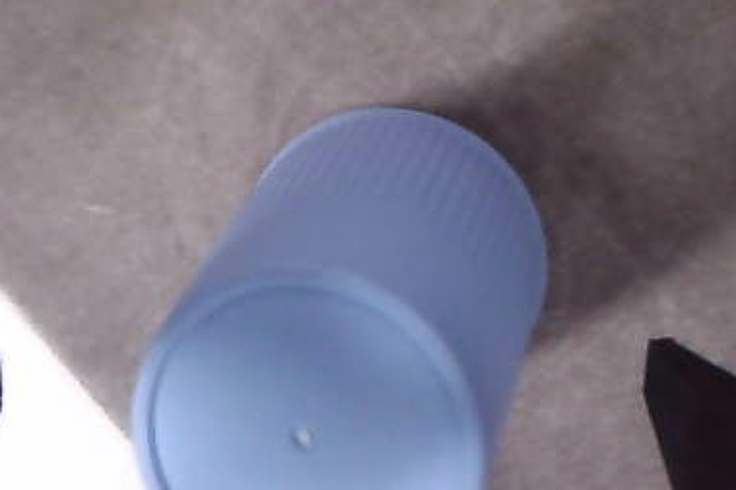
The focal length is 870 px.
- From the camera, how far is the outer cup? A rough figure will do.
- Approx. 13 cm
